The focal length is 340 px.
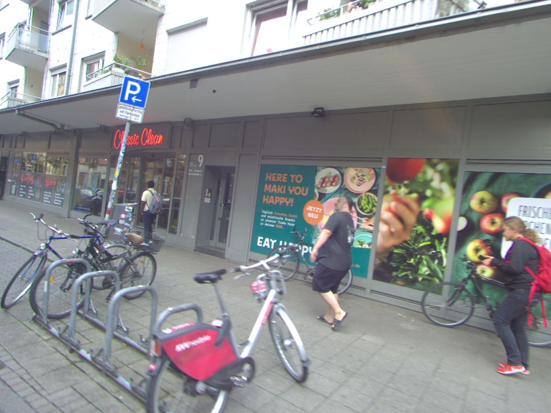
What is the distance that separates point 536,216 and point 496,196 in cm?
56

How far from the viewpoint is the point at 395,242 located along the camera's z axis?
19.6 ft

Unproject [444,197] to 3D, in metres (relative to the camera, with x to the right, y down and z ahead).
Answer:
(2.73, -0.14, 5.58)

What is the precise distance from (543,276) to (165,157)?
9.63 metres

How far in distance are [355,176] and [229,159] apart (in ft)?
10.7

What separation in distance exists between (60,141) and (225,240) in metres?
9.22

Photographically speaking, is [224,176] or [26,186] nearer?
[224,176]

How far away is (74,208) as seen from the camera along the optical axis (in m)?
13.1

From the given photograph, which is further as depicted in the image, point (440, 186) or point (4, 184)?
point (4, 184)

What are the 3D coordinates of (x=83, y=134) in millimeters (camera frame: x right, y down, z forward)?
(-7327, -2669, 12864)

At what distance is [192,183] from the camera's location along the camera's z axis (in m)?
9.10

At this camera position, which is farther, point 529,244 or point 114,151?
point 114,151

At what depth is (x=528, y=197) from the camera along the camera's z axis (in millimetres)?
4945

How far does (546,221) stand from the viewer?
4.86m

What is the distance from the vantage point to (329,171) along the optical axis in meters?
6.78

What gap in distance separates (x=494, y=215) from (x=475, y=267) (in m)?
1.05

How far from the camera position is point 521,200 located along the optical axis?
5034 millimetres

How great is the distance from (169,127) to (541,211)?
8607 millimetres

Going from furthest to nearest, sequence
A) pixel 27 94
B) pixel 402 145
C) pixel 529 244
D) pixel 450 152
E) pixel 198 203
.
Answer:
pixel 27 94 > pixel 198 203 > pixel 402 145 > pixel 450 152 > pixel 529 244

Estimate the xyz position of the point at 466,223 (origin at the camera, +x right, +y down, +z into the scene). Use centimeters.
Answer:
(299, 26, 541)

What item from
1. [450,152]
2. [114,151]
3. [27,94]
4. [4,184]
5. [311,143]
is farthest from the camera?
[4,184]

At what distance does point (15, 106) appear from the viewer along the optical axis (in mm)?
13742

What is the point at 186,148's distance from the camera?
30.6ft
